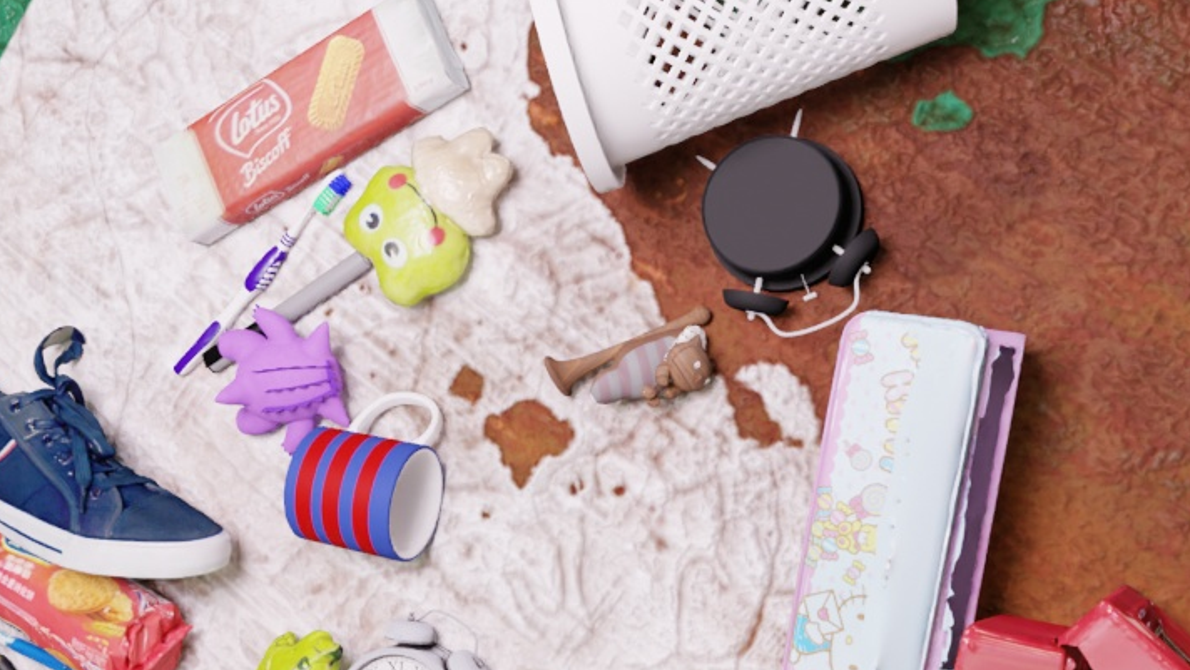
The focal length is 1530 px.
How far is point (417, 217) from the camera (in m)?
0.957
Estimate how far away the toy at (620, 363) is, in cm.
91.3
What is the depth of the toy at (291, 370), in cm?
101.7
